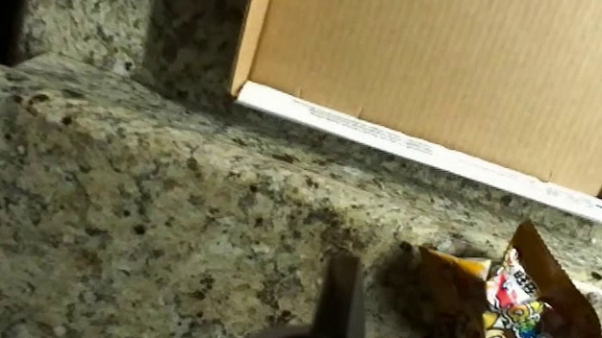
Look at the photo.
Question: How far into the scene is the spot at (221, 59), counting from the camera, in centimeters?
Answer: 51.0 centimeters

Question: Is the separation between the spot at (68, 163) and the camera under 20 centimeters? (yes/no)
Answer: no

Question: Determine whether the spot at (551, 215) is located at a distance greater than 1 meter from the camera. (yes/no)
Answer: no

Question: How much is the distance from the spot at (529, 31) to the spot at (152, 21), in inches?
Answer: 10.1 inches

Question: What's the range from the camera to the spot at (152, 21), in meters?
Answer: 0.506 meters

